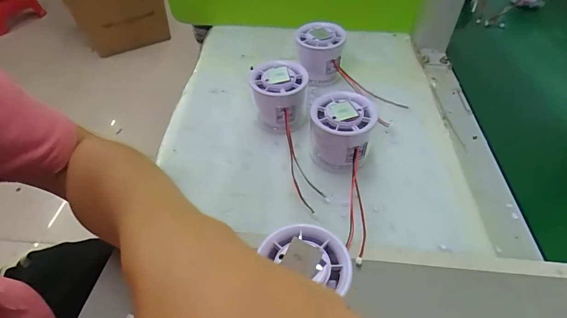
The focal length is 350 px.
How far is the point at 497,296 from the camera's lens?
24.3 cm

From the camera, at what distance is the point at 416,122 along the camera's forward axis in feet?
1.245

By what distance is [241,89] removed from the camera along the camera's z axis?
1.350 feet

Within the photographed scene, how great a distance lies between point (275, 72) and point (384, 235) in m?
0.181

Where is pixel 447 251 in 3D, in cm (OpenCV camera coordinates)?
(12.5, 7.0, 26.9)

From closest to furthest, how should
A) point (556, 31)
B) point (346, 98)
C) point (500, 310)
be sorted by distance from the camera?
point (500, 310)
point (346, 98)
point (556, 31)

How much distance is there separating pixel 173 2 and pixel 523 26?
572 millimetres

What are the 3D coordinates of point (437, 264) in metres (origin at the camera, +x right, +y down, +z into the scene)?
(0.115, 0.078, 0.261)

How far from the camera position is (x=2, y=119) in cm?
25.2

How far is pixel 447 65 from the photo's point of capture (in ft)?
1.517

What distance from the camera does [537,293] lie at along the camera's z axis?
0.800 ft

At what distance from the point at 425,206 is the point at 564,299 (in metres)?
0.109

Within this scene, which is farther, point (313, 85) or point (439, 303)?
point (313, 85)

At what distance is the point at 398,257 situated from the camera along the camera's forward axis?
10.44 inches

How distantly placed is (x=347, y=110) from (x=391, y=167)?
0.251ft

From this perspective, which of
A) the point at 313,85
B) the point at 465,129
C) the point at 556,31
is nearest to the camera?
the point at 465,129

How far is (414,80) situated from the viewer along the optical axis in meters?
0.431

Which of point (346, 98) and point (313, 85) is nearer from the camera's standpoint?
point (346, 98)

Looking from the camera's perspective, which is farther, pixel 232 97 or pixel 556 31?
pixel 556 31

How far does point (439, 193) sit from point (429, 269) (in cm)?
8.1

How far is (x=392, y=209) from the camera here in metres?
0.301

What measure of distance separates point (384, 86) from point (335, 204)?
7.23 inches

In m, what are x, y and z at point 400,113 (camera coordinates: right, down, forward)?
(0.127, -0.049, 0.385)
